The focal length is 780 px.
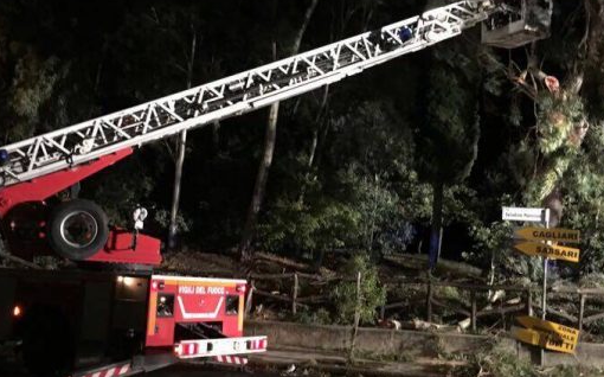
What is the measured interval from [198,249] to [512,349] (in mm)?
15237

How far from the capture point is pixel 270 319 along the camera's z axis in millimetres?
15778

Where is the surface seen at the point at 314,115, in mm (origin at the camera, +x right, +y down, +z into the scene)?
(401, -2375, 25449)

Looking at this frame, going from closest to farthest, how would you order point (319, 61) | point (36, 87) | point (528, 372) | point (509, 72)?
1. point (528, 372)
2. point (319, 61)
3. point (509, 72)
4. point (36, 87)

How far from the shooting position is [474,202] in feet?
79.4

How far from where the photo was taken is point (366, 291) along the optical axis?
1519cm

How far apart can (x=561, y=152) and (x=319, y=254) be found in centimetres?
926

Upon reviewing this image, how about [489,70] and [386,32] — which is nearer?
[386,32]

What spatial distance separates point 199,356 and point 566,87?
1132 centimetres

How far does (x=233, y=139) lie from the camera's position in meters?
26.7

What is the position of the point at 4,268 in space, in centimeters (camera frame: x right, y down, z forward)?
(-413, 111, 1073)

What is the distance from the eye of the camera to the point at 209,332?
10.7m

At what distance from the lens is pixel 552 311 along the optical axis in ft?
47.7

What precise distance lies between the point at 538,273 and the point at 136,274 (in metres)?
10.8

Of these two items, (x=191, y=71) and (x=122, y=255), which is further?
(x=191, y=71)

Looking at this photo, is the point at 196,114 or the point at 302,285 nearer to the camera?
the point at 196,114

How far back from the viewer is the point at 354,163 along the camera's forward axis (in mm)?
24610

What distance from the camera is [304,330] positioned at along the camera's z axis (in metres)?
14.6

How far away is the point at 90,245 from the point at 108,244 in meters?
0.57

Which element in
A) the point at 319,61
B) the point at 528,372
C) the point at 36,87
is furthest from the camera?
the point at 36,87

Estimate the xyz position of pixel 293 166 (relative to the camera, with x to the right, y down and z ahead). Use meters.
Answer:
(-0.28, -0.68, 24.09)

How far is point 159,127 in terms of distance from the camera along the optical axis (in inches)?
530

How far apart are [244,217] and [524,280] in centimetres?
1127
